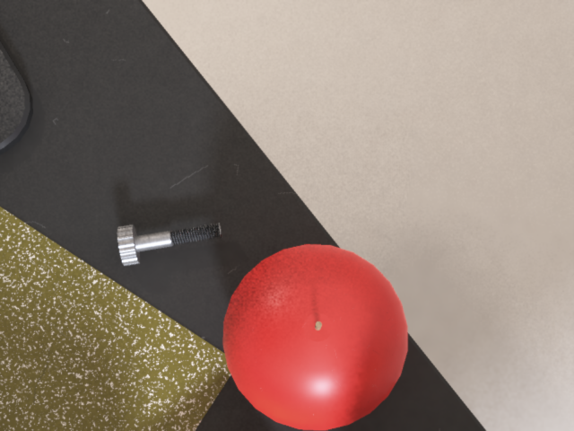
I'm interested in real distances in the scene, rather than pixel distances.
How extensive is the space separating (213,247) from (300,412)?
109 mm

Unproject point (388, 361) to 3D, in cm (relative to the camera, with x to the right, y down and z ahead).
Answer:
(4.3, 6.1, 40.1)

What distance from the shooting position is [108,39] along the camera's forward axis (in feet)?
1.640

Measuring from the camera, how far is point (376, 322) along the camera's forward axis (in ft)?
1.305

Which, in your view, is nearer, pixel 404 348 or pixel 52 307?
pixel 404 348

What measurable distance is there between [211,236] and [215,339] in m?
0.050

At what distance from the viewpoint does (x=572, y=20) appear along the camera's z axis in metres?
1.418

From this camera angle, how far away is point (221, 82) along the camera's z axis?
1396 millimetres

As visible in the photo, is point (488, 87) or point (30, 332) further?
point (488, 87)

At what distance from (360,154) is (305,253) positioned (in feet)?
3.183

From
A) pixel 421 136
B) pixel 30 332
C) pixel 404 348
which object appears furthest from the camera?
pixel 421 136

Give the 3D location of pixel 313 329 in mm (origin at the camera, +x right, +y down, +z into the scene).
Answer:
(11, 46, 391)

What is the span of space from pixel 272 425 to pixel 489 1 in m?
1.099

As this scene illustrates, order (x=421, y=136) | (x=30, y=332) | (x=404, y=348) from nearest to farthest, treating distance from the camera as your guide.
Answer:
(x=404, y=348)
(x=30, y=332)
(x=421, y=136)

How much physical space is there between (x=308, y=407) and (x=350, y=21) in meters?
1.088

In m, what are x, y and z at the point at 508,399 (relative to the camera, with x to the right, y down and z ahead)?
(0.300, 0.248, 1.296)

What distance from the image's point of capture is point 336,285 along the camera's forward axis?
0.398 m

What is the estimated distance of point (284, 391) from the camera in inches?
15.54

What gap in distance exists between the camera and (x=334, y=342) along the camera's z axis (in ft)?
1.281

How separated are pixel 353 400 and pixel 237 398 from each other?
81mm

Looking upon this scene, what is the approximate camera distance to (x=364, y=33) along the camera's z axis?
141.3 centimetres

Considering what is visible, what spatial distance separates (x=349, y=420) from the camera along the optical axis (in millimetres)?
409
